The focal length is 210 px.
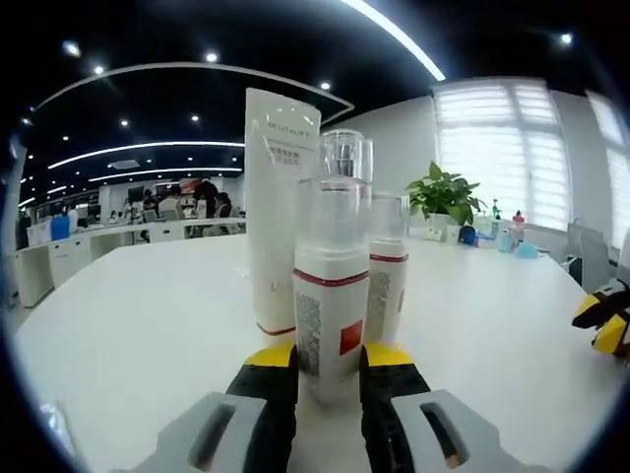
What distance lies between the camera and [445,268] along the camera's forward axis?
0.38 m

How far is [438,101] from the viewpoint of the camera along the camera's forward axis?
1.76 m

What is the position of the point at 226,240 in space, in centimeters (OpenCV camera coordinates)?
(-33.2, -2.7, 66.1)

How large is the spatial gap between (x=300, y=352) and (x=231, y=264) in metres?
0.33

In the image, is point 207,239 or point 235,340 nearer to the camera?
point 235,340

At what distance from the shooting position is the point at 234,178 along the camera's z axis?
427.3 cm

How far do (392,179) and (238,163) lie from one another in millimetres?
3478

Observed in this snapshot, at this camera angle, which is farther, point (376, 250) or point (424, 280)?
point (424, 280)

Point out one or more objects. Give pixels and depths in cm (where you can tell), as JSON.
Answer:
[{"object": "potted plant", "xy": [445, 194], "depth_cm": 78.8}, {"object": "tall white tube", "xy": [277, 217], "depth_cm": 10.8}, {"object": "small bottle", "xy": [332, 296], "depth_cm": 8.1}, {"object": "clear-topped bottle", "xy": [346, 156]}, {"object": "white tabletop", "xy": [148, 326]}]

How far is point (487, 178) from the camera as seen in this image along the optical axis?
155.9 cm

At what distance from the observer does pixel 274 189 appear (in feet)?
0.34

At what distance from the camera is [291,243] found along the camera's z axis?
0.11 m

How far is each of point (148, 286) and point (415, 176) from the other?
2.55 metres

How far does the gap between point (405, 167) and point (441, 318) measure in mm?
2502

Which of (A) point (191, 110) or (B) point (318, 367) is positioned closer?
(B) point (318, 367)

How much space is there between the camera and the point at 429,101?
1843mm

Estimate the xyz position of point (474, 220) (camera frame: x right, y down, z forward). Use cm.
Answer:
(83.0, -15.6, 91.8)

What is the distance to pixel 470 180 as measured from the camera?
171.8 cm
